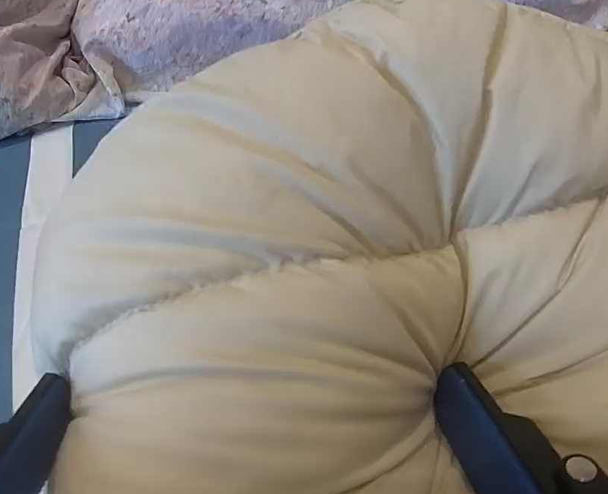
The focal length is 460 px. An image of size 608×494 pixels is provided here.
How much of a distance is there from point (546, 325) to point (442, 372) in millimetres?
32

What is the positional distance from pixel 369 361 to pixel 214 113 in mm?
67

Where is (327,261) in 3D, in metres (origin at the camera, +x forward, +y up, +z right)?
(0.099, -0.003, 0.005)

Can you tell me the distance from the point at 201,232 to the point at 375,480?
0.215 feet

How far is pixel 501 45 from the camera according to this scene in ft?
0.380

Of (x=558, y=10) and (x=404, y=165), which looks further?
(x=558, y=10)

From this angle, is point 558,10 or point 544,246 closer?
point 544,246

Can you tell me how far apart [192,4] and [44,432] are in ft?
0.816

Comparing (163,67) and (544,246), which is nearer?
(544,246)

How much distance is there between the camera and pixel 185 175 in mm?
99

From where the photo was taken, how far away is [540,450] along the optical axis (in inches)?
3.06

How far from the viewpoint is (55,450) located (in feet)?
0.283

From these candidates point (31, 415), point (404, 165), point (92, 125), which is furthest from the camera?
point (92, 125)

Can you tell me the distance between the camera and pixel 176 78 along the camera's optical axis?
275mm

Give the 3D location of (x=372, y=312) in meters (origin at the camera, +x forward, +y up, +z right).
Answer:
(0.095, -0.014, 0.014)

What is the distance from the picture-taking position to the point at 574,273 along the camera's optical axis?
0.110 m

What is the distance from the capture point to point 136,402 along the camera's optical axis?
8.5 cm

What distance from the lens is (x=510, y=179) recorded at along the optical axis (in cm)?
11.5

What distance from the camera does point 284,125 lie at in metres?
0.102

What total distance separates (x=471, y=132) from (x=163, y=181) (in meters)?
0.078

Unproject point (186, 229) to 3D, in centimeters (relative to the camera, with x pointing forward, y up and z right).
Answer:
(9.4, 0.4, -2.4)

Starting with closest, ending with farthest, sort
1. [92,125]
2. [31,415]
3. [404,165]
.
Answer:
[31,415], [404,165], [92,125]

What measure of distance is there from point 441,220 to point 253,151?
0.166 ft
